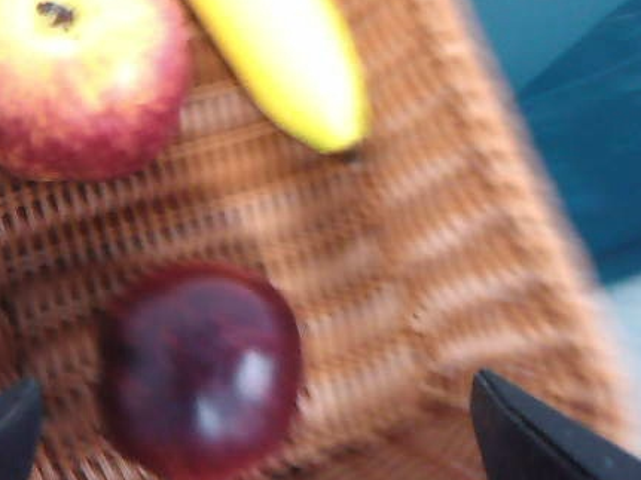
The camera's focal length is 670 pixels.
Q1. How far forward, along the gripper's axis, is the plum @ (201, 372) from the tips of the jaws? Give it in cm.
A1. 4.2 centimeters

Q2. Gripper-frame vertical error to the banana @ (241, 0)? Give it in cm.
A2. up: 6.4 centimeters

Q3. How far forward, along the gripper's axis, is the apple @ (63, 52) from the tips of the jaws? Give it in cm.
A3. 7.4 centimeters

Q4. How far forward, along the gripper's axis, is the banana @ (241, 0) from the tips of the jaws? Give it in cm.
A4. 12.2 centimeters

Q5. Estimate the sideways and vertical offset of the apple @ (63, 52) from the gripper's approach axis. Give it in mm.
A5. left: 51 millimeters, then up: 53 millimeters

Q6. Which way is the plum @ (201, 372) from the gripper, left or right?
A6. left

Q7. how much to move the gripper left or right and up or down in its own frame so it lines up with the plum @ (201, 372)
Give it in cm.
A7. left: 1.6 centimeters, then down: 2.2 centimeters

